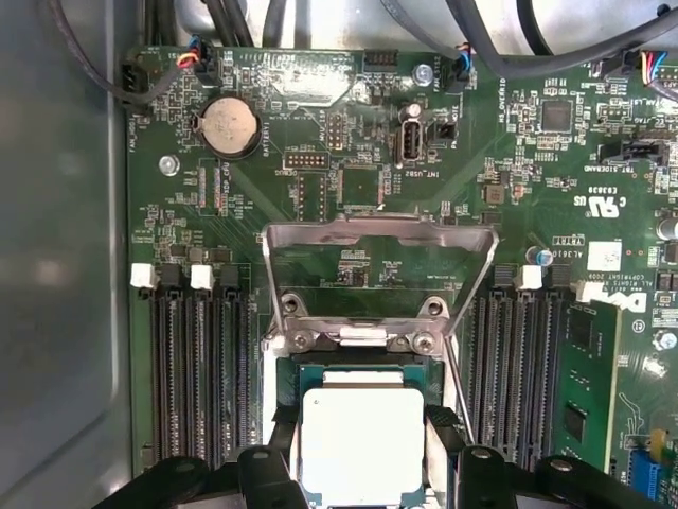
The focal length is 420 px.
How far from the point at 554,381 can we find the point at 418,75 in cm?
12.8

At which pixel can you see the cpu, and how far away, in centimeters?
(362,439), 14.7 centimeters

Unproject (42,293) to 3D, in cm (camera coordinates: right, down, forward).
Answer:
(-8.4, 0.9, 11.8)

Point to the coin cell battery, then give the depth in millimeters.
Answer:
(230, 127), 153 millimeters

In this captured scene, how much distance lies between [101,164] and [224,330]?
0.074 meters

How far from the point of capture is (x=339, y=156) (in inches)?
6.30

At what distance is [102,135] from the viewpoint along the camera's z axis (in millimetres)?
146

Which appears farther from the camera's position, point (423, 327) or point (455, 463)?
point (423, 327)

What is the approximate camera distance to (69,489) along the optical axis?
0.133 m

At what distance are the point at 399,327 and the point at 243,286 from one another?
62 millimetres

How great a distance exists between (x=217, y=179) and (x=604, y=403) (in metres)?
0.156

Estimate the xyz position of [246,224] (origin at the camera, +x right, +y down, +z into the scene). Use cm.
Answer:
(-3.5, -1.4, 16.1)

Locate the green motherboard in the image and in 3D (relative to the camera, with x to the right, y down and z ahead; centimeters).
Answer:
(350,191), at (0.5, -2.7, 16.1)

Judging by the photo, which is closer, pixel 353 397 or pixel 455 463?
pixel 455 463

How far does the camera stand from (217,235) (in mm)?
162

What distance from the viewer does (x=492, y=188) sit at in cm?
16.0

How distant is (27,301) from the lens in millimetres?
112

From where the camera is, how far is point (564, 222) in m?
0.163

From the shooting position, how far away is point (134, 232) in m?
0.161

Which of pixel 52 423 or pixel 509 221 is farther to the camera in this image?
pixel 509 221
